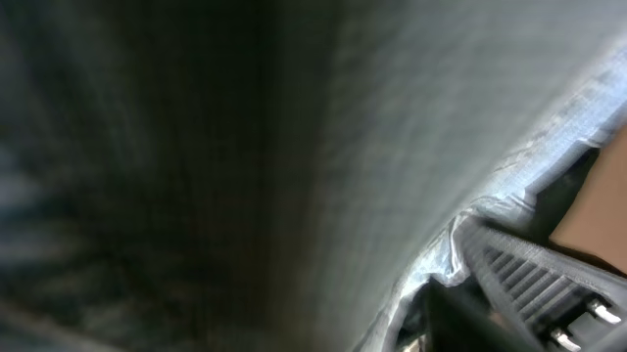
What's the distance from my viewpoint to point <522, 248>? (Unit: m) 0.16
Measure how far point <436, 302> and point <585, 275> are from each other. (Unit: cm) 11
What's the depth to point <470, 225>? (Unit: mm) 179
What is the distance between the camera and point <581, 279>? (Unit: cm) 15
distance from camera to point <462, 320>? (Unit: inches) 3
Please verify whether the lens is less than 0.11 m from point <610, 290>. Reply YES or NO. NO
